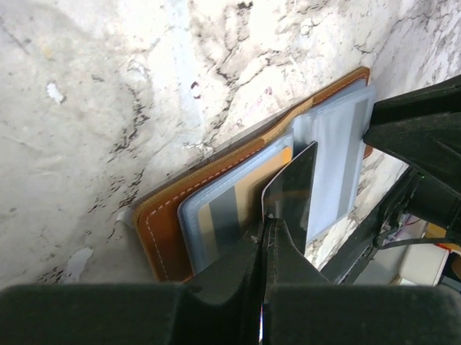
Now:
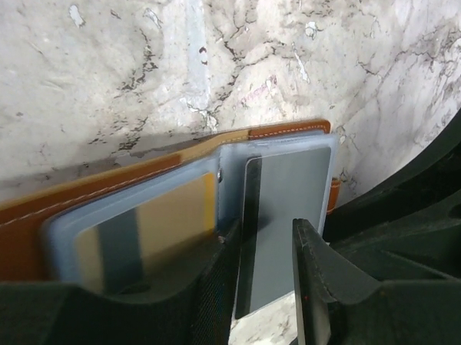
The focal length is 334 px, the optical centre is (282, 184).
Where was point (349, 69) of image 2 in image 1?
[345, 55]
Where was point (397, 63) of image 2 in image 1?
[393, 34]
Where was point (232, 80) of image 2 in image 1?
[227, 105]
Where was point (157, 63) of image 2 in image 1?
[148, 113]
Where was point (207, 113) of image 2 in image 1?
[204, 145]
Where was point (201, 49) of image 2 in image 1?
[193, 84]
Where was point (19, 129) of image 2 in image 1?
[16, 223]
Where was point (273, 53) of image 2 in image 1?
[267, 64]
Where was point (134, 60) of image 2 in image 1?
[123, 119]
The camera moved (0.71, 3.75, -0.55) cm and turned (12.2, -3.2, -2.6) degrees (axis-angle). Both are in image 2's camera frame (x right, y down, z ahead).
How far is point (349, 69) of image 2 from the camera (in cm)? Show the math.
Same point in image 1: (345, 55)
Lens distortion: small
Corrected for the turn = (345, 55) rotated by (-12.2, 3.2, 2.6) degrees = (365, 134)
Shift in y = 134 − 69 = 65 px
Pixels from centre = 134 − 184 = -50 px
Depth = (focal length × move down − pixels from centre × move ahead) / shift = (334 × 3.75 − (-50) × (-0.55)) / 65 = (1252.5 − 27.5) / 65 = 1225 / 65 = 18.8 cm
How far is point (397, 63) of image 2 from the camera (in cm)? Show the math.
Same point in image 1: (393, 34)
Lens distortion: small
Corrected for the turn = (393, 34) rotated by (-12.2, 3.2, 2.6) degrees = (411, 116)
Shift in y = 116 − 63 = 53 px
Pixels from centre = 116 − 184 = -68 px
Depth = (focal length × move down − pixels from centre × move ahead) / shift = (334 × 3.75 − (-68) × (-0.55)) / 53 = (1252.5 − 37.4) / 53 = 1215.1 / 53 = 22.9 cm
